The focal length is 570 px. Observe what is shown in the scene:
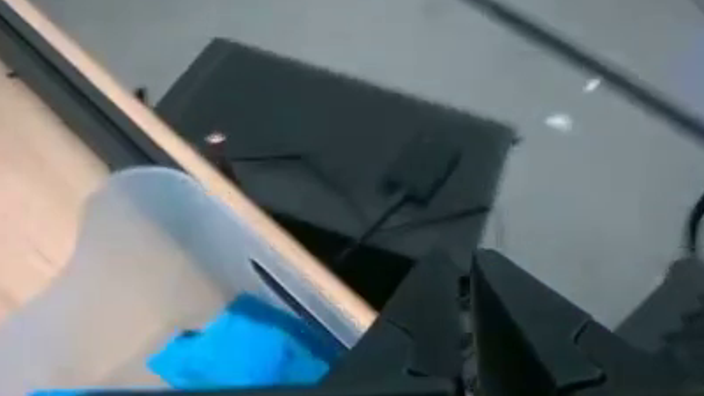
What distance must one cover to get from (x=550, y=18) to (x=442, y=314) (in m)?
1.669

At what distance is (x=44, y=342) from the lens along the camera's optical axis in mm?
239

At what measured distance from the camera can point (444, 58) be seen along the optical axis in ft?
4.827

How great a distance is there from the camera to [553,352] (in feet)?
0.211

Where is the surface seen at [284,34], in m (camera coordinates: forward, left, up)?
(1.541, 0.177, 0.440)

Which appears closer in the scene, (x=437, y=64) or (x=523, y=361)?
(x=523, y=361)

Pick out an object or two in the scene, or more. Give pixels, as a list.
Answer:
- sponge (231, 356)

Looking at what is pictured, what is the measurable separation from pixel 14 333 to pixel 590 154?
126.5cm

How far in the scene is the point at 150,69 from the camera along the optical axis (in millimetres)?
1477

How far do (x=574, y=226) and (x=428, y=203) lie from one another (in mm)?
628

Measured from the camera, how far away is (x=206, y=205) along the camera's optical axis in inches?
7.02

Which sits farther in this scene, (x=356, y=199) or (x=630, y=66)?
(x=630, y=66)

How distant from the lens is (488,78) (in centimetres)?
143.0

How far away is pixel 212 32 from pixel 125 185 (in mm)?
1469

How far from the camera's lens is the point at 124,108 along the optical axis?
27.9cm

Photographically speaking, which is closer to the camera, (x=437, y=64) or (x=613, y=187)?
(x=613, y=187)

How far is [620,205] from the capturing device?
1204 mm

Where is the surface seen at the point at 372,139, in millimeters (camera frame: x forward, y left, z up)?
(745, -29, 76)
